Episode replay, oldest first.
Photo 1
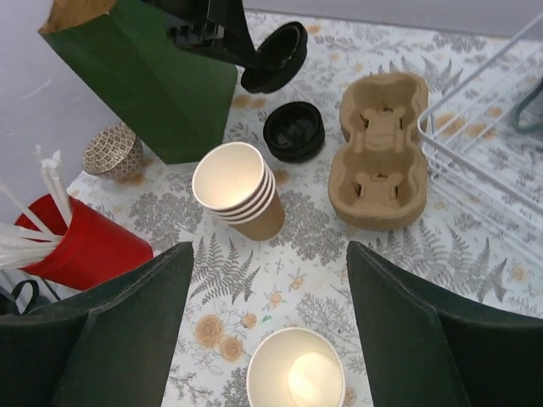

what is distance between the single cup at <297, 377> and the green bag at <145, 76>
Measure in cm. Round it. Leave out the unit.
41

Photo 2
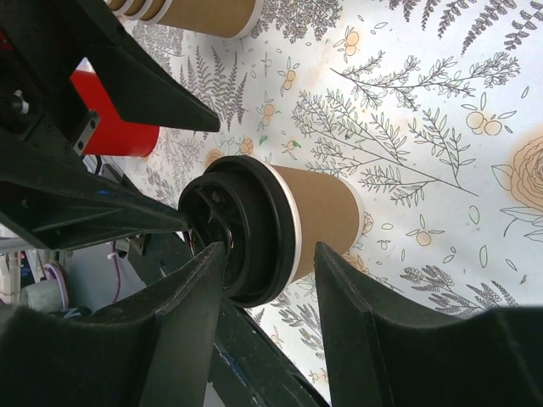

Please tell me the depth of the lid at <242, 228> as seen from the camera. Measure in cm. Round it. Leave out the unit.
17

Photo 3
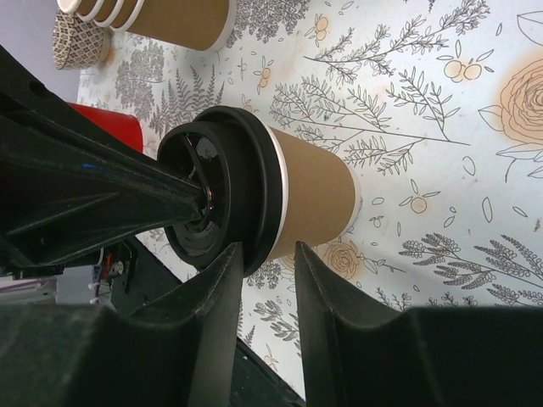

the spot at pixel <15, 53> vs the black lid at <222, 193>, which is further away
spot at pixel <15, 53>

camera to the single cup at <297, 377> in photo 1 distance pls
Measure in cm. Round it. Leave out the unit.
37

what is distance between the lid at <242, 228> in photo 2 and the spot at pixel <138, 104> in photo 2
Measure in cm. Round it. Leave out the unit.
12

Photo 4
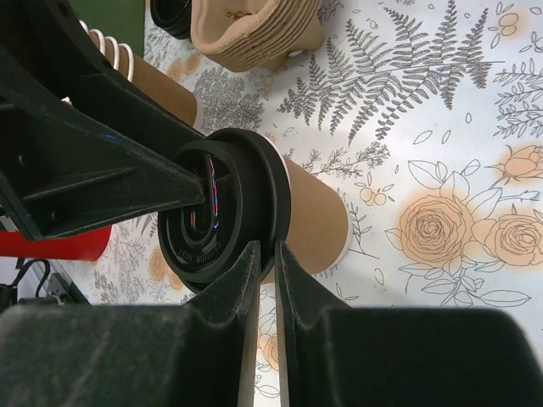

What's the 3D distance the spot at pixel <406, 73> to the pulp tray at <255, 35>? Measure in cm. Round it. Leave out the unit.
10

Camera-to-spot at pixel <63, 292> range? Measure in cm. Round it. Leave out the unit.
52

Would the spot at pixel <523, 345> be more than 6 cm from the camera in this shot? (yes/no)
No

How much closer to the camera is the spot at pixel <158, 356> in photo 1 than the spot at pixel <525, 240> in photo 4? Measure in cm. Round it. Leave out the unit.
6

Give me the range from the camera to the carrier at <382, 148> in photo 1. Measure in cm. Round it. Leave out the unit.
39

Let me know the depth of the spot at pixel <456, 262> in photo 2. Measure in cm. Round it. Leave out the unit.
20

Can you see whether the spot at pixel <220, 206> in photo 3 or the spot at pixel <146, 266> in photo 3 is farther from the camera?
spot at pixel <146, 266> in photo 3

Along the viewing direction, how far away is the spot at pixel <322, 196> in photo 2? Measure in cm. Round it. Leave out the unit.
20

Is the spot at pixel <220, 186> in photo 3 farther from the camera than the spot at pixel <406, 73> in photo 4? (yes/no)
No

